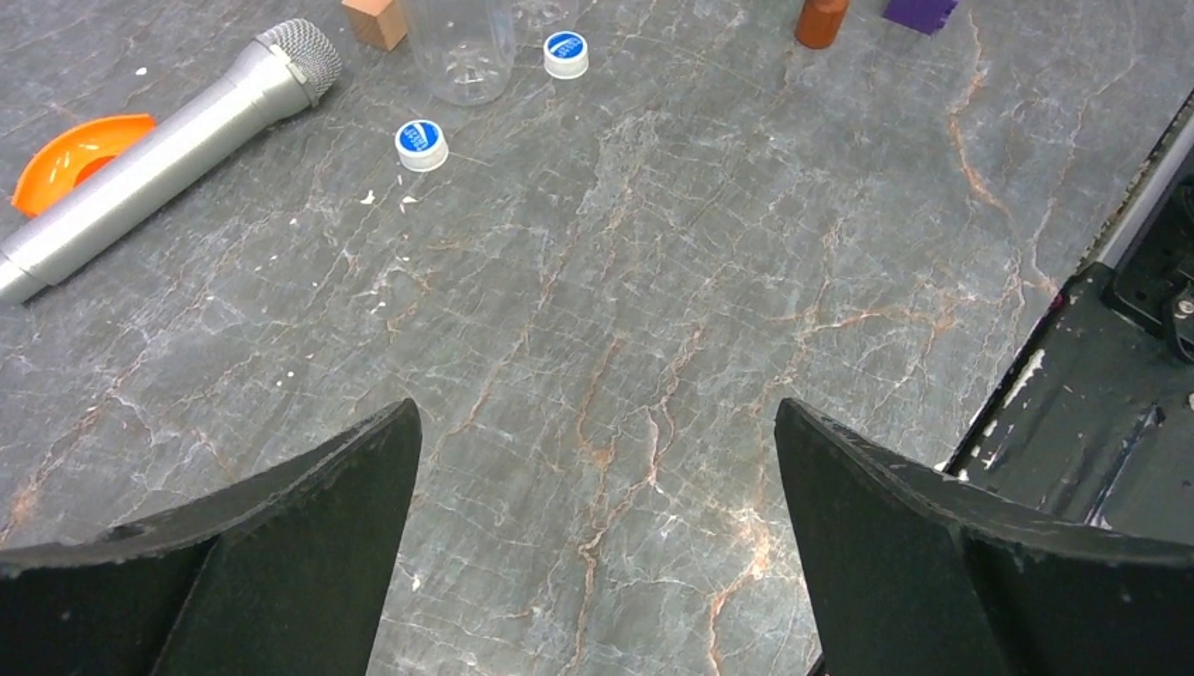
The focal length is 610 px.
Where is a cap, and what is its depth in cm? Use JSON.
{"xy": [420, 144], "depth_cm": 37.2}
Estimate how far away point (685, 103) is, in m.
0.409
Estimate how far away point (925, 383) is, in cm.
32.9
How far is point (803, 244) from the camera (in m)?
0.364
